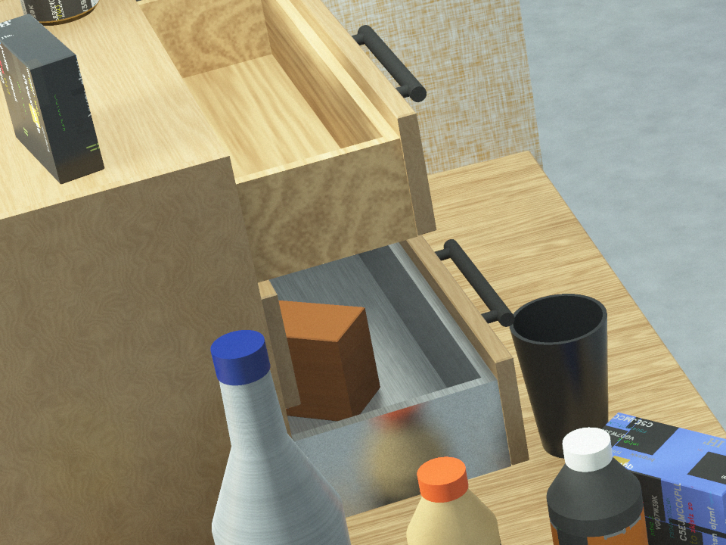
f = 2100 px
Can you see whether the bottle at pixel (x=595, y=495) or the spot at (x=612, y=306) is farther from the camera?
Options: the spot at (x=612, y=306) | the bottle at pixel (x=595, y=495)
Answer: the spot at (x=612, y=306)
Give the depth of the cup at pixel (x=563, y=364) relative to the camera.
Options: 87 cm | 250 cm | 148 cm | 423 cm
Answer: 148 cm
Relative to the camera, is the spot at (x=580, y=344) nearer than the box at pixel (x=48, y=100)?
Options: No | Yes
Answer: No
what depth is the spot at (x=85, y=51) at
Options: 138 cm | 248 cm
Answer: 138 cm
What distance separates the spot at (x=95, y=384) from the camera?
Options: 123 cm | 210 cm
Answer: 123 cm
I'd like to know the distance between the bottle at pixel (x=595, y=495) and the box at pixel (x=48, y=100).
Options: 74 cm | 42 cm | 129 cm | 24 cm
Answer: 42 cm
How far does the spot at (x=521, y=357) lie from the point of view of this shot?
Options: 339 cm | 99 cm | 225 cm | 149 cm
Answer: 149 cm
